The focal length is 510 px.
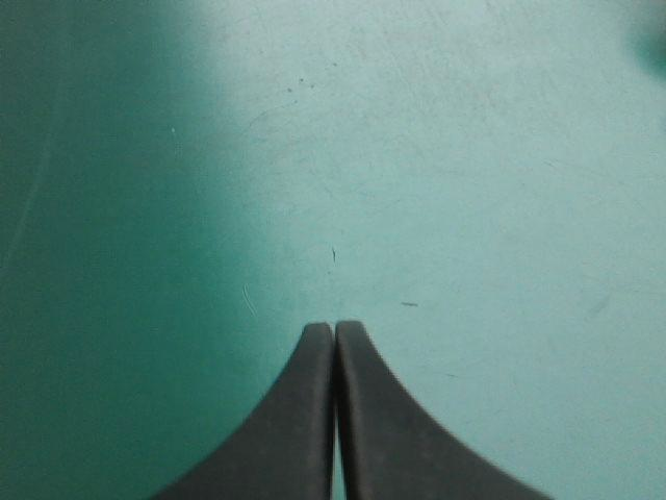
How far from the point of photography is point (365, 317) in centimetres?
26.1

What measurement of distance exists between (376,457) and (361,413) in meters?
0.013

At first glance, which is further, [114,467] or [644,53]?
[644,53]

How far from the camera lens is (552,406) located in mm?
236

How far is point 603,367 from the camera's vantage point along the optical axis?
0.245 m

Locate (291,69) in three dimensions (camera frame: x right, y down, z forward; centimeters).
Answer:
(-2.6, -10.9, 36.0)

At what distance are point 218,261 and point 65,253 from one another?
84mm

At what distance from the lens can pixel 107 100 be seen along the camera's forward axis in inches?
13.56

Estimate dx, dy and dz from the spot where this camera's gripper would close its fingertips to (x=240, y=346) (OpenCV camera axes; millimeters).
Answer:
(-45, 29, 134)

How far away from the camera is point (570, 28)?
379 millimetres

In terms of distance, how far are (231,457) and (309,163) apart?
25.8cm

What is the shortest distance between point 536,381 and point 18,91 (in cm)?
36.1

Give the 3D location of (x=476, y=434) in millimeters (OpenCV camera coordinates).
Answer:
(65, 93, 230)

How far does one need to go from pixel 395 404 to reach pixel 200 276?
0.688 ft

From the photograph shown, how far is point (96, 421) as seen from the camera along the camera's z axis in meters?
0.237

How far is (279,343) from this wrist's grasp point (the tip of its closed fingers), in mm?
140

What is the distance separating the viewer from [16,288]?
0.273m

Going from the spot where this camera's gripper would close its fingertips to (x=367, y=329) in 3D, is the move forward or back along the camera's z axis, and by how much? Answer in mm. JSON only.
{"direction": "forward", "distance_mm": 137}

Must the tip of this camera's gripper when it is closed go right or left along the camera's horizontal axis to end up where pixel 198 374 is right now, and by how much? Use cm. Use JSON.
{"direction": "left", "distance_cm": 6.4}

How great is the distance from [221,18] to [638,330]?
339 millimetres

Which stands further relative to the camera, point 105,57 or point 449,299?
point 105,57

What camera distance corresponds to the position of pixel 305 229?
0.951 feet

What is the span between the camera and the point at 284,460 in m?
0.066

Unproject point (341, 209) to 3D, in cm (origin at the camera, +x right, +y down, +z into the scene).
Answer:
(0.7, -0.9, 29.7)
